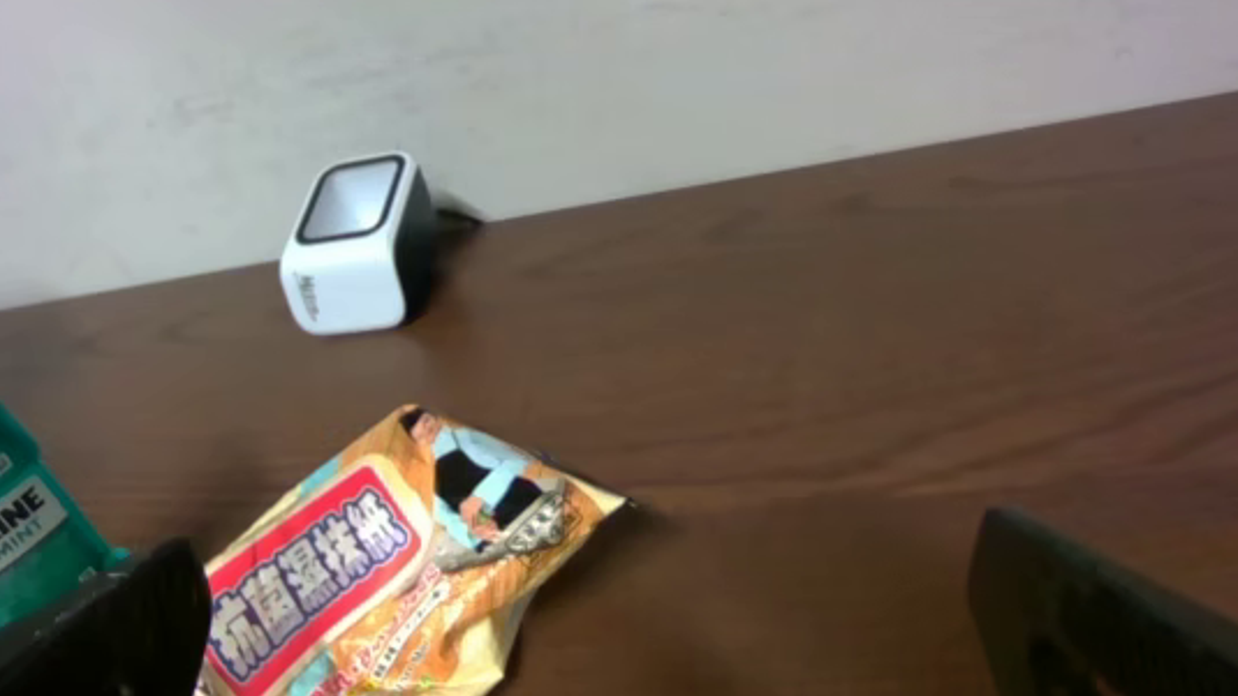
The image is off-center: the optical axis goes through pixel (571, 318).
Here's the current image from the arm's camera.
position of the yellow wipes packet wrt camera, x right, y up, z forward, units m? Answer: -0.067, -0.091, 0.264
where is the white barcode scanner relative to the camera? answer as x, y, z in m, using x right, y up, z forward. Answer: -0.145, 0.048, 0.497
